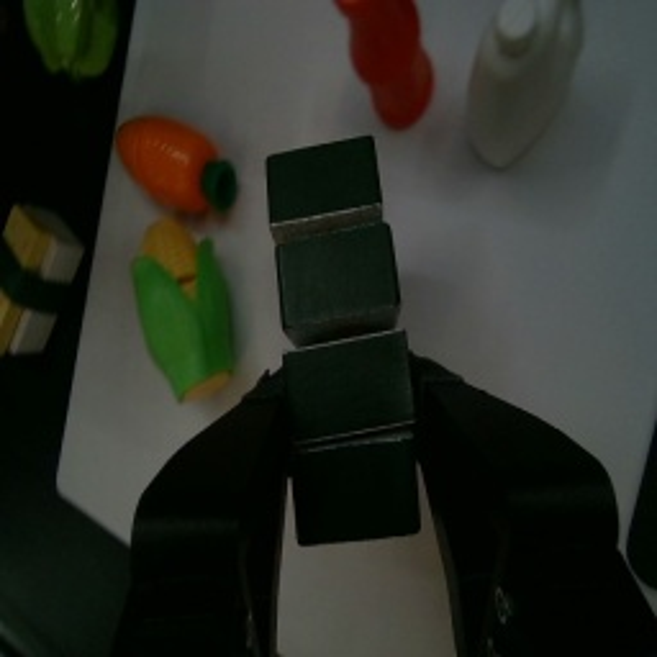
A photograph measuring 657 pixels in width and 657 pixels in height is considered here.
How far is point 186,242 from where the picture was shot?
20.3cm

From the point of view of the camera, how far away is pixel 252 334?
213 millimetres

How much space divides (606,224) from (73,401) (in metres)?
0.308

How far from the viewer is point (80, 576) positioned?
25.5cm

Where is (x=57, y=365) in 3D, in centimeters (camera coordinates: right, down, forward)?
(-18.7, 2.0, 27.4)

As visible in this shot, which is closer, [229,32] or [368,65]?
[368,65]

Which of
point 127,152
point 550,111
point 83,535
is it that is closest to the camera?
point 550,111

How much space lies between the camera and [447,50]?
0.595ft

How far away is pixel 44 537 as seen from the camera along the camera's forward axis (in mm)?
270

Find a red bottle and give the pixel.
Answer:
[388, 52]

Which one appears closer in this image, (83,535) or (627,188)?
(627,188)

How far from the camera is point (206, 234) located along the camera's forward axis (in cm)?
22.9

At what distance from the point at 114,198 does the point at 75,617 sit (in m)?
0.203

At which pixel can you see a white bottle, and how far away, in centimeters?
(527,83), 13.3 centimeters

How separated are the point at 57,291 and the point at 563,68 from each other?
29.8 centimetres

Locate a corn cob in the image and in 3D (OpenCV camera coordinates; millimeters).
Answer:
[180, 309], at (-70, -6, 188)

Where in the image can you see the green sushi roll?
[342,347]

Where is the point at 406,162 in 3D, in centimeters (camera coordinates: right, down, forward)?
(3.5, -5.7, 18.6)

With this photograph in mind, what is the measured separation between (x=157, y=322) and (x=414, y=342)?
119mm

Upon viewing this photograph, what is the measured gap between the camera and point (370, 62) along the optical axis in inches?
5.98

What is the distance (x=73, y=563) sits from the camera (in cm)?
25.8

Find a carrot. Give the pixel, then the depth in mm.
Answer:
[175,157], 204 mm
